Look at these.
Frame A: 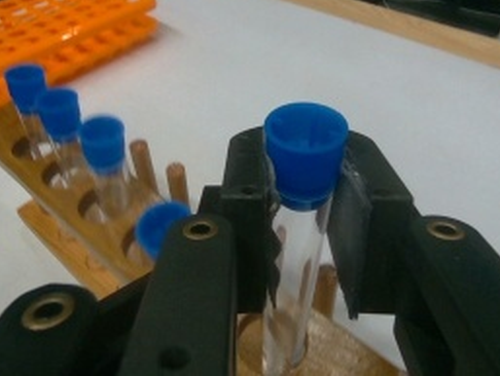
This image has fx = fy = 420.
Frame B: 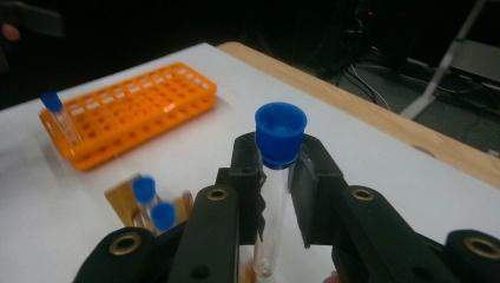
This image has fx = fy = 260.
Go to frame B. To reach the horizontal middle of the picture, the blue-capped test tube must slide right.
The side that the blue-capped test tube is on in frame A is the left.
